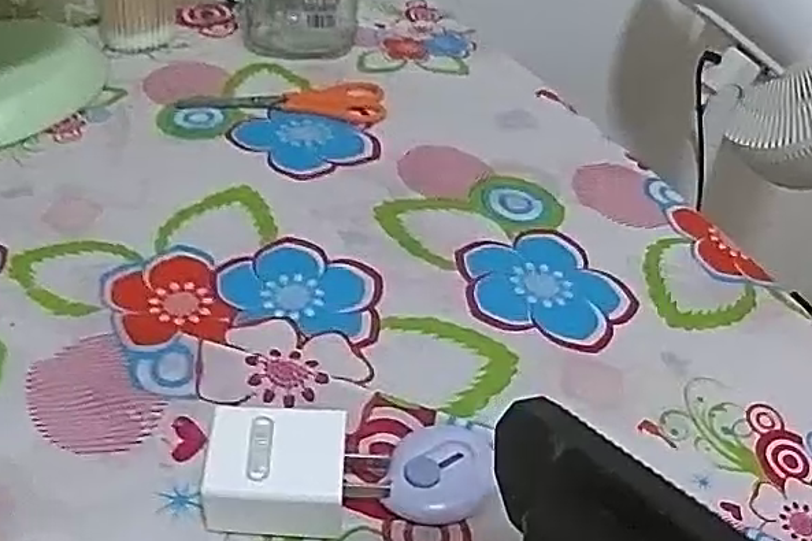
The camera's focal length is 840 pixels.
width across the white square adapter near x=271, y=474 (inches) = 2
